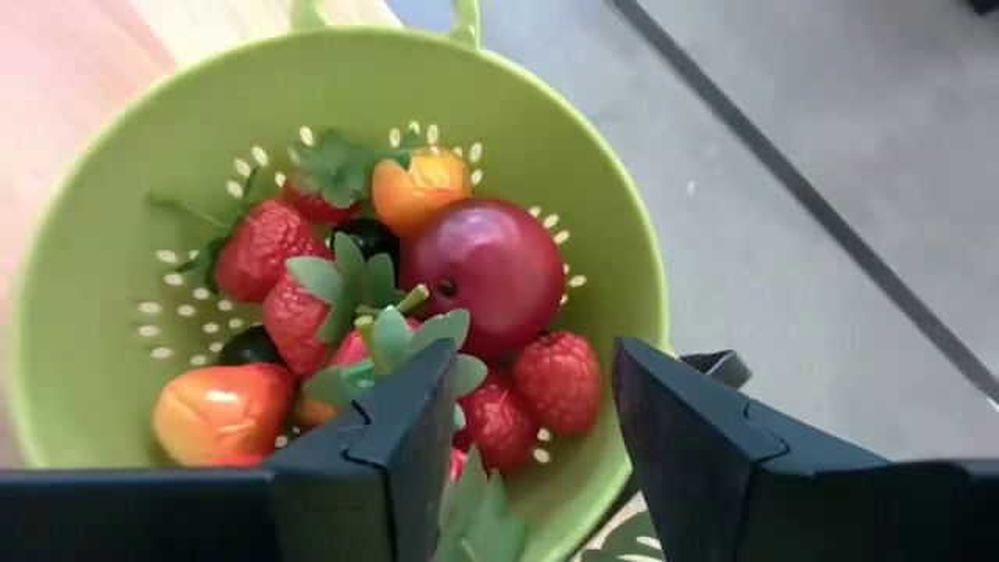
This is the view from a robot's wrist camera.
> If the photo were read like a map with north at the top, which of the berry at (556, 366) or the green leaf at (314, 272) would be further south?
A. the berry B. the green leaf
A.
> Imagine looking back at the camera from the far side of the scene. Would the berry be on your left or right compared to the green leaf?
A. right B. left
B.
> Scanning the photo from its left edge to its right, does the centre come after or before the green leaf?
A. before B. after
B.
